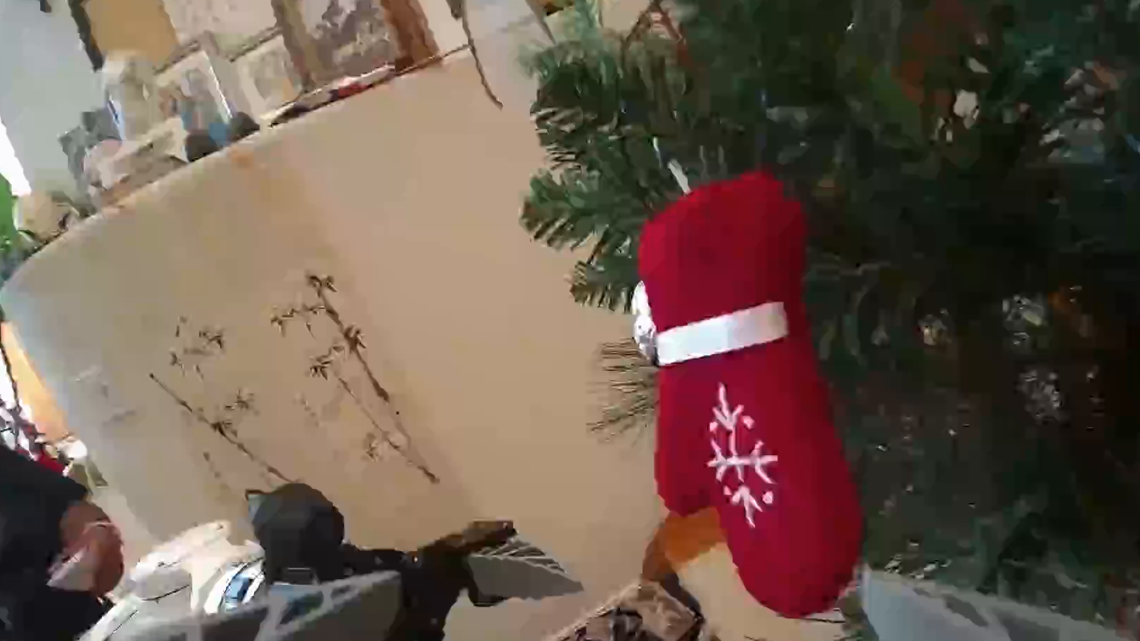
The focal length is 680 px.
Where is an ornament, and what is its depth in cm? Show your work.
Location: (745, 430)
Edges: (699, 187), (780, 613)
Apparent span = sqrt((780 - 699)**2 + (613 - 187)**2) = 434 px
Real span ~ 12.5 cm
Distance = focal length * real span / apparent span = 680 * 12.5 / 434 = 19.6 cm
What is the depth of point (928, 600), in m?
0.092
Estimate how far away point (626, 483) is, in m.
1.750
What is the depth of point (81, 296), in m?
1.301
